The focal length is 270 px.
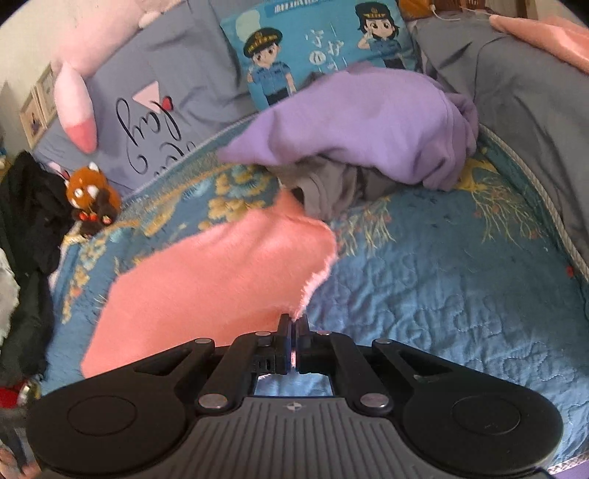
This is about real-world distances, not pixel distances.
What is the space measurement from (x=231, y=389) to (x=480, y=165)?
409mm

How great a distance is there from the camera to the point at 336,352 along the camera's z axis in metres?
0.081

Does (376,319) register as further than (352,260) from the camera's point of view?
No

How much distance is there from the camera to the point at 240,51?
49.0cm

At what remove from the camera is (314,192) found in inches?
11.42

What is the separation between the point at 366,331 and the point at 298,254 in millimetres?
122

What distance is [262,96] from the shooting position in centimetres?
51.8

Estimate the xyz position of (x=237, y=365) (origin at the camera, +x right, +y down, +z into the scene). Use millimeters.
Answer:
(-17, 31, 73)

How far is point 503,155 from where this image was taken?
303 millimetres

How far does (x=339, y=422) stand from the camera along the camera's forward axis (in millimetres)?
49

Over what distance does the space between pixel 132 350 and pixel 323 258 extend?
30.7 cm

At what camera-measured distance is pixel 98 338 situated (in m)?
0.410

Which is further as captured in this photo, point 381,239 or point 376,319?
point 381,239

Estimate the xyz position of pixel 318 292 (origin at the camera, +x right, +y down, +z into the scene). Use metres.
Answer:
(0.024, 0.038, 0.289)

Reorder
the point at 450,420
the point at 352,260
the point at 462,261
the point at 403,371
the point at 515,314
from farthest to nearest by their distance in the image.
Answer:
1. the point at 352,260
2. the point at 462,261
3. the point at 515,314
4. the point at 403,371
5. the point at 450,420

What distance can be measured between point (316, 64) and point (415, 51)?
0.744ft

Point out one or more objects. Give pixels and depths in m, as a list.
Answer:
- blue quilted bedspread [442, 295]: 0.233 m

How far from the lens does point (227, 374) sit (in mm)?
68
